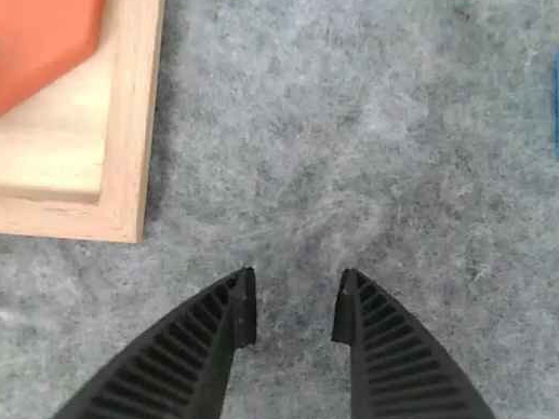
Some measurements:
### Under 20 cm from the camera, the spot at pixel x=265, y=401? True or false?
True.

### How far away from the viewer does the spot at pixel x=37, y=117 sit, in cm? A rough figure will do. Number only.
13

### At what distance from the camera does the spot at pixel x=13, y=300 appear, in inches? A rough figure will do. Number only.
5

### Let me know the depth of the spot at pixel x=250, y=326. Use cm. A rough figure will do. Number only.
12

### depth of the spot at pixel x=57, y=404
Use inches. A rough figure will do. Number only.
5

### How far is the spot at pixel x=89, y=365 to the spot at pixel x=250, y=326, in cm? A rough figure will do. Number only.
5

